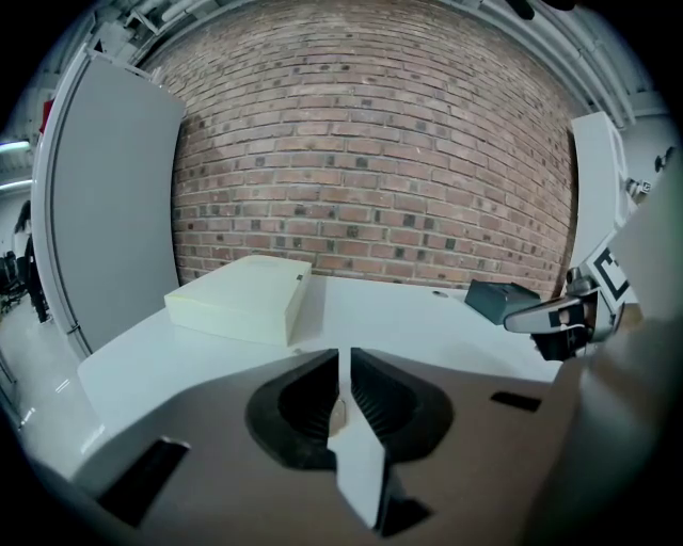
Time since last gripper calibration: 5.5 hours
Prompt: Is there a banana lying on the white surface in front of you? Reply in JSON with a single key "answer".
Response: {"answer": "no"}

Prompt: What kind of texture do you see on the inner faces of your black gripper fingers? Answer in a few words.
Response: Fine ridges

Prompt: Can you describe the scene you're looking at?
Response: I'm looking over my gripper at a white table with a pale yellow box on the left and a small dark box on the right. Behind it is a reddish-brown brick wall with a grey panel to the left, and another gripper-like device is visible at the right. Farther back on the left, part of a room with a shiny floor and a person can be seen.

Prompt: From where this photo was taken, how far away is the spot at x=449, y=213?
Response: 0.508 m

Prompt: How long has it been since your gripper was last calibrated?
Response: It has been 5.5 hours since my gripper was last calibrated.

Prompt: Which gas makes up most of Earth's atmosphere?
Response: Nitrogen makes up most of Earth's atmosphere.

